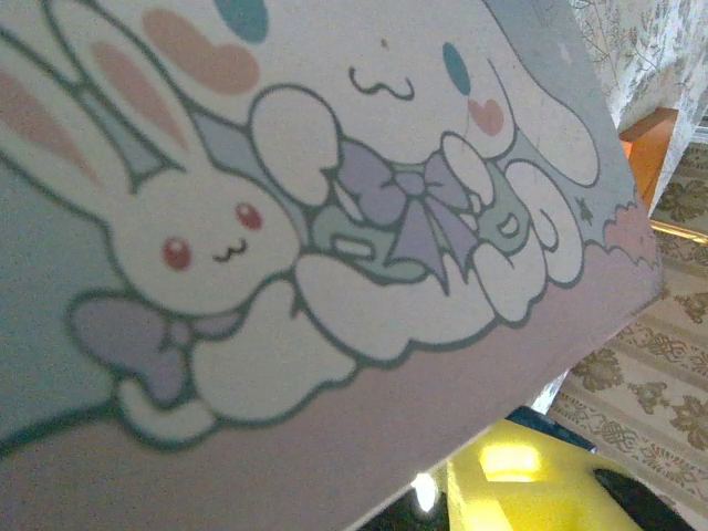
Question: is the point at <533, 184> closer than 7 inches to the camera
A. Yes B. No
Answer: A

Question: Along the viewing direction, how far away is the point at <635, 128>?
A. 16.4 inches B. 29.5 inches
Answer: A

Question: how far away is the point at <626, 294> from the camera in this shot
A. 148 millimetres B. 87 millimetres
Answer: B

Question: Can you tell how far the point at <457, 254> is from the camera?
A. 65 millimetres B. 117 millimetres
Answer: A

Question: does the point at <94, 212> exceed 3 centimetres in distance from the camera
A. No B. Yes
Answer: B

